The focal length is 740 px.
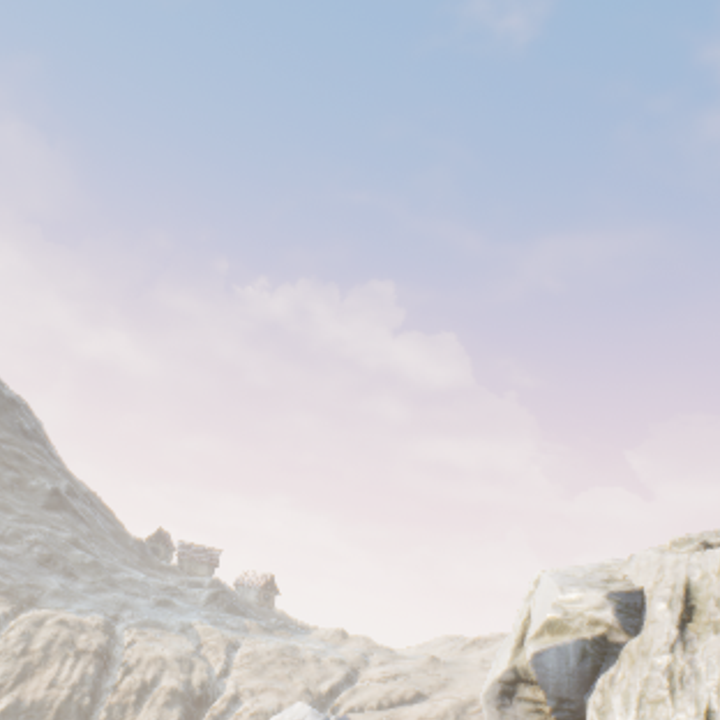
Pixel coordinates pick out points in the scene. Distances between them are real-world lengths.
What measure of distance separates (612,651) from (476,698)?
30.1 metres

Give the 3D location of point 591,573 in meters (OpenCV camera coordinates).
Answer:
(9.69, 9.46, 36.03)

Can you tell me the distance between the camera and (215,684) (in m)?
59.0

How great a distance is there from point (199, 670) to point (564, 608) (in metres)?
35.4

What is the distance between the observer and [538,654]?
32.1 meters

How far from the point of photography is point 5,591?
6245cm

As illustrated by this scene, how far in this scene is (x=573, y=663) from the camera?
3183 cm

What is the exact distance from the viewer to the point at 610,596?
106ft

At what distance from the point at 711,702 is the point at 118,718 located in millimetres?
37685

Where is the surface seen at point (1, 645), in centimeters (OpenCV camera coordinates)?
(-2708, 2141, 5165)

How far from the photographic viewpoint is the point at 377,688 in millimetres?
60986

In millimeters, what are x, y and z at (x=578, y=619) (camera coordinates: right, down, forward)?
(8304, 10543, 32920)

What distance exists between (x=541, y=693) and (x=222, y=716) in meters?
26.9

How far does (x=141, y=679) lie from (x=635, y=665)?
121 feet

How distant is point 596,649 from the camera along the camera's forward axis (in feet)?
105

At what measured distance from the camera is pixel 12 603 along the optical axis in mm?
60925

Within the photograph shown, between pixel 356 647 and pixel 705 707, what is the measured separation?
58.8 metres

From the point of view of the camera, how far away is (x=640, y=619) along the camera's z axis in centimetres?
3186
